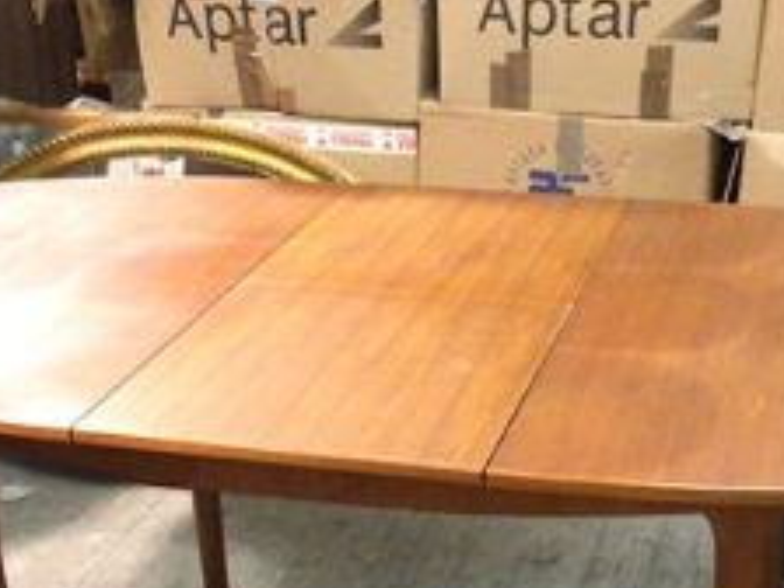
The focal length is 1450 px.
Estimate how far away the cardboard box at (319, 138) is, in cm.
262.9
